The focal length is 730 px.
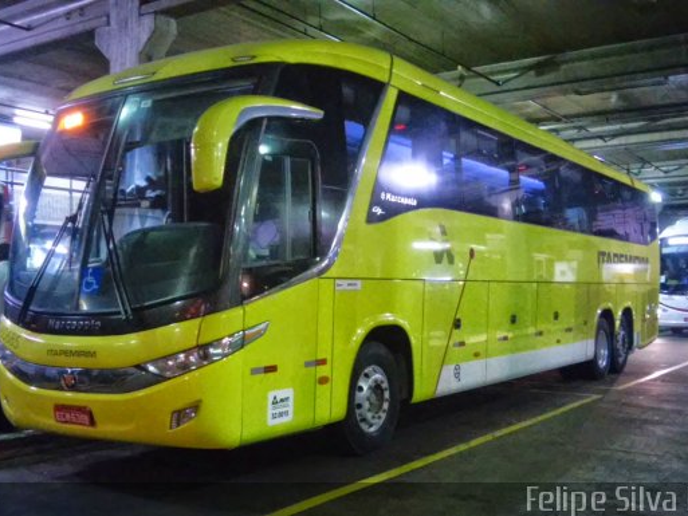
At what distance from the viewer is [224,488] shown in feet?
19.7

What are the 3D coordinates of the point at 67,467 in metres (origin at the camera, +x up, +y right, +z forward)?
(-1.91, -2.53, 6.65)

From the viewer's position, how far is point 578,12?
12.9m

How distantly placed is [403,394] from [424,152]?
2527mm

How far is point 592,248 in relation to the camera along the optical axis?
487 inches

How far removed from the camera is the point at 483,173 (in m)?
8.94

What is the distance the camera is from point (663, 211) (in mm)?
38073

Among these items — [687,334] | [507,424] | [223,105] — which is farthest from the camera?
[687,334]

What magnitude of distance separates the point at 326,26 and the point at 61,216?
29.0ft

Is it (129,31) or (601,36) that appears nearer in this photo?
(129,31)

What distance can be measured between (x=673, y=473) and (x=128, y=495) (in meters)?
4.72

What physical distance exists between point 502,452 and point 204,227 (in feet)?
12.6

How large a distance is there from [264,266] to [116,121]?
71.7 inches

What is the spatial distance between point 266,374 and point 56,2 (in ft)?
27.4

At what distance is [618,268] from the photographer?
1370cm

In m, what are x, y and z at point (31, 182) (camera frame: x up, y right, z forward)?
(0.67, -2.78, 6.48)

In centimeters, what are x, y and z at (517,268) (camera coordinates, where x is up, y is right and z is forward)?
(-14, 228, 972)

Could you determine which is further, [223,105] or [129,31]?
[129,31]

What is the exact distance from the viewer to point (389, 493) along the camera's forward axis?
5.84 m

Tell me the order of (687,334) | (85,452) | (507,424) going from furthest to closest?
(687,334), (507,424), (85,452)

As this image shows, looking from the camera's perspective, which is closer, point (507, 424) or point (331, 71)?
point (331, 71)

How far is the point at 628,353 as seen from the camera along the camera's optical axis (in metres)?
14.1

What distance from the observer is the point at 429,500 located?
5686mm
